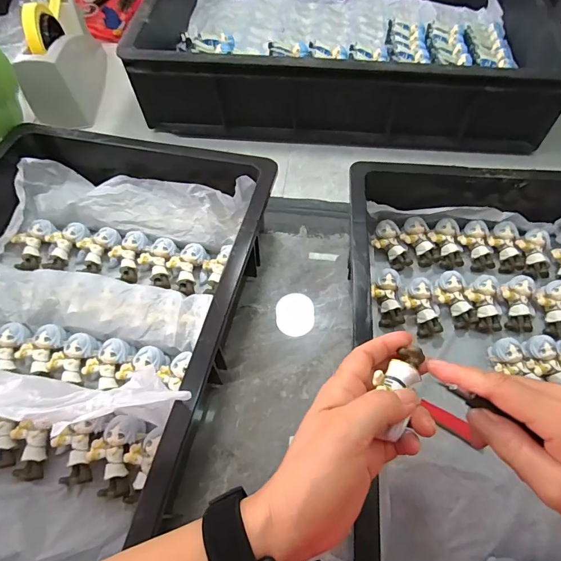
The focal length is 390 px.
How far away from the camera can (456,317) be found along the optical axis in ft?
1.321

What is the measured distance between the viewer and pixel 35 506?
32.7cm

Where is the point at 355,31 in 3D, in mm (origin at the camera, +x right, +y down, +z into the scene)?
(133, -431, 661)

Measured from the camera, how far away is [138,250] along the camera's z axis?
44.0cm

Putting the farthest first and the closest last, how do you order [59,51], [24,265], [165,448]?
1. [59,51]
2. [24,265]
3. [165,448]

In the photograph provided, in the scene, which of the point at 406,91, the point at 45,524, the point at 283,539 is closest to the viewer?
the point at 283,539

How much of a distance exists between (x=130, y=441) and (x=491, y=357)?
34.5 cm

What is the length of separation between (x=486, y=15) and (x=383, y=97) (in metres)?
0.368

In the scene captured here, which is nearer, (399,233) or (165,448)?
(165,448)

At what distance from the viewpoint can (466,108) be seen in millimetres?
503

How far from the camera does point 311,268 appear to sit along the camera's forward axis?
1.497 ft

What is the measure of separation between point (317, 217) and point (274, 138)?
0.168m

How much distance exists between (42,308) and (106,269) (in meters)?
0.075

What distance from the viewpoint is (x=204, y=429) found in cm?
36.2

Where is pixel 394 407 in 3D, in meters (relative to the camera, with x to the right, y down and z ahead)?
(0.065, 0.071, 0.213)

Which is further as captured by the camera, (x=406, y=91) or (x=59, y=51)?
(x=59, y=51)

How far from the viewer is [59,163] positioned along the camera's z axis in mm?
478

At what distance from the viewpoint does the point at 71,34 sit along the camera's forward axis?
1.975 feet

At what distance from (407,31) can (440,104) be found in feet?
0.735

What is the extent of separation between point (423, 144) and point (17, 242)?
0.534m

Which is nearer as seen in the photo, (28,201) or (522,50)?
(28,201)

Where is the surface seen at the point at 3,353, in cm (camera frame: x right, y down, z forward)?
(-25.8, 6.8, 38.1)

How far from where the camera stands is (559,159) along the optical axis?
533 mm
